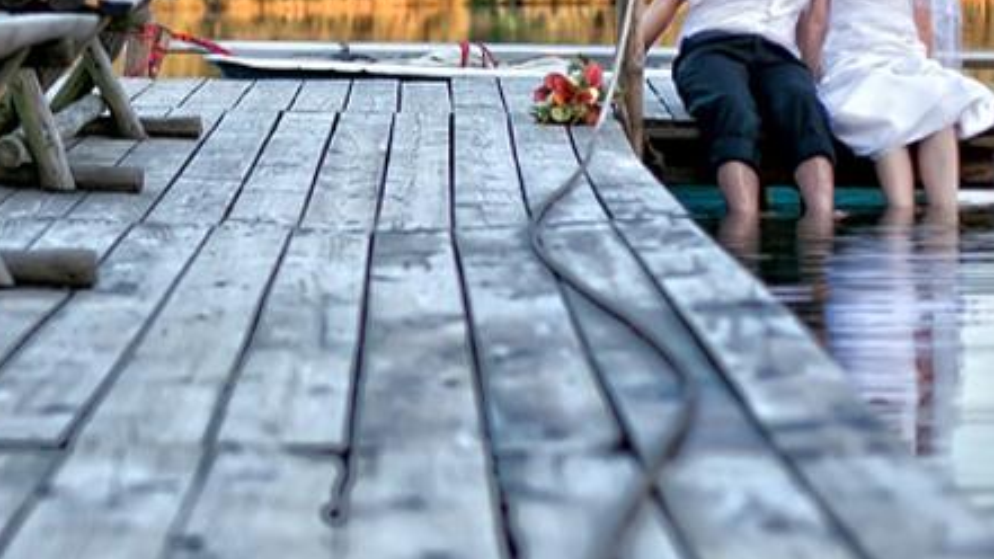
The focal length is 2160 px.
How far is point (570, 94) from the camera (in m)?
6.117
